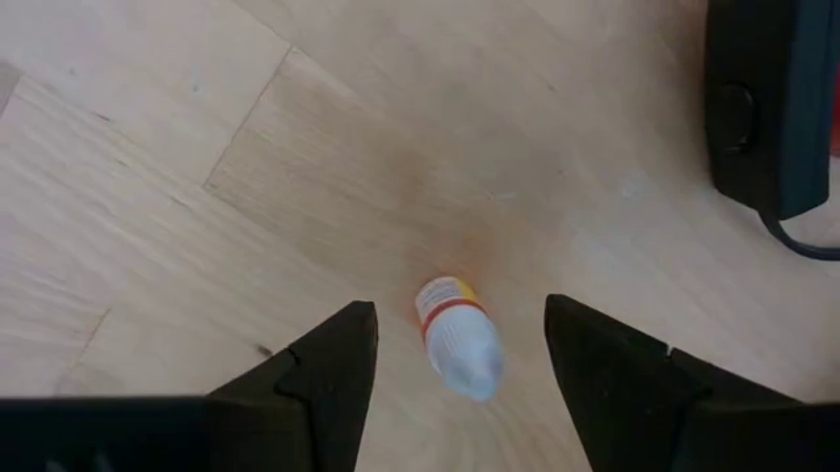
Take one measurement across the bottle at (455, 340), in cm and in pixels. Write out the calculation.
Actual span ≈ 1.9 cm
Edges: (426, 350), (494, 328)
Span in the image = √((494 - 426)² + (350 - 328)²) = 71 px
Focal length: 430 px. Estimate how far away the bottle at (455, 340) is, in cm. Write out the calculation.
Depth = focal length · actual span / span in the image = 430 · 1.9 / 71 = 11.5 cm
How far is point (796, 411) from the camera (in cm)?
4.4
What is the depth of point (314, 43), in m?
0.115
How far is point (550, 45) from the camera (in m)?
0.122
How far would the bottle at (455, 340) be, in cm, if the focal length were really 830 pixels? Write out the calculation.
Depth = focal length · actual span / span in the image = 830 · 1.9 / 71 = 22.2 cm
